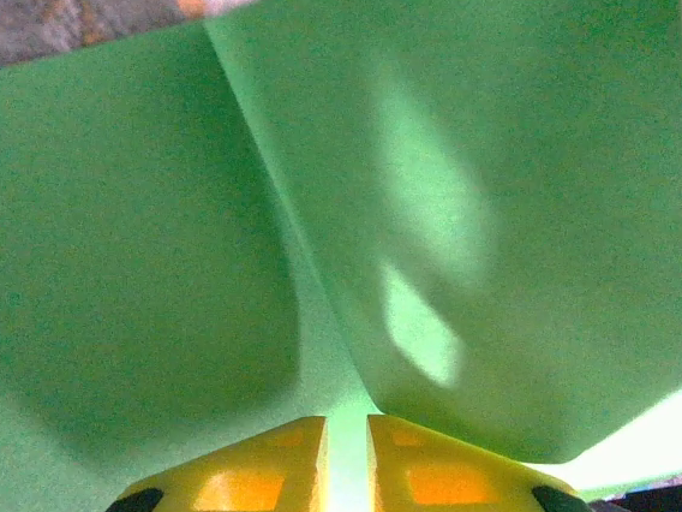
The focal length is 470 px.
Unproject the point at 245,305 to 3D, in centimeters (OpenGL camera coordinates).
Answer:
(-1.5, -0.8, -7.3)

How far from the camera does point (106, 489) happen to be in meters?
0.071

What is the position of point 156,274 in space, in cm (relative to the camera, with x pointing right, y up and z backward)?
(-2.5, -0.2, -6.2)

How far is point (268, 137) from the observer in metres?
0.065

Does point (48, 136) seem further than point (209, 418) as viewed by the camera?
No

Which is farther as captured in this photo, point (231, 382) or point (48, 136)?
point (231, 382)

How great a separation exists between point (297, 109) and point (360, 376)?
55 millimetres

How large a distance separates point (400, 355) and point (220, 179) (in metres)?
0.052

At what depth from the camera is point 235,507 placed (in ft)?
0.233

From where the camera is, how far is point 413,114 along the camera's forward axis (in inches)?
2.75

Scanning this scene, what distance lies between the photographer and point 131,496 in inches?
2.40

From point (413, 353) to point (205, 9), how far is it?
0.070 m

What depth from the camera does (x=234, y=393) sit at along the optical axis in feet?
0.256

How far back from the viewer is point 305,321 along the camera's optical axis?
0.264 feet

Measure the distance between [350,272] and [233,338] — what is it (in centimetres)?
2.3

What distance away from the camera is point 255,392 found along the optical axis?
8.1 centimetres

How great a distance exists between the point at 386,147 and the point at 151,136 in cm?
3.3

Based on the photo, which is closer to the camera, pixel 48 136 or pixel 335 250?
pixel 48 136

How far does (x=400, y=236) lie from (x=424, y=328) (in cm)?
2.2

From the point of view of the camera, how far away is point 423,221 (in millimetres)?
80

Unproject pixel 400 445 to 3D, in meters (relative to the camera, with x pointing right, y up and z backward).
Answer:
(0.010, -0.030, -0.075)
